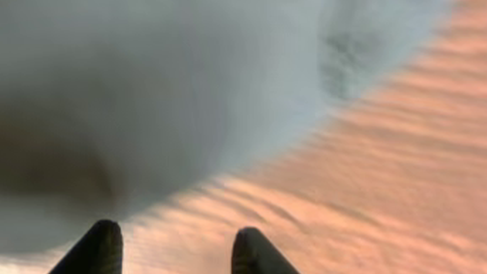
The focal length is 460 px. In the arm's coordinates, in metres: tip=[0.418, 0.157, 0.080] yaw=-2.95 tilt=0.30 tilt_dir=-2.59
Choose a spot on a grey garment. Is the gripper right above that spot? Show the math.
Grey garment: at (60, 12)
Spot straight below the gripper: (113, 94)
Error right in the image: about -0.017 m
Error up in the image: about 0.033 m
Image right, in the arm's axes = (cos(yaw), sin(yaw)) = (cos(-2.95), sin(-2.95)) = (-0.982, -0.190)
Image up, in the arm's axes = (-sin(yaw), cos(yaw)) = (0.190, -0.982)
Move = error right * image right + error up * image up = -0.017 * (-0.982, -0.190) + 0.033 * (0.190, -0.982) = (0.023, -0.029) m
Goal = tip + move = (0.418, 0.157) + (0.023, -0.029) = (0.441, 0.128) m
Length of the move = sqrt(0.023^2 + (-0.029)^2) = 0.037 m
Lined up (within 0.02 m)? 0.037 >= 0.02, so no
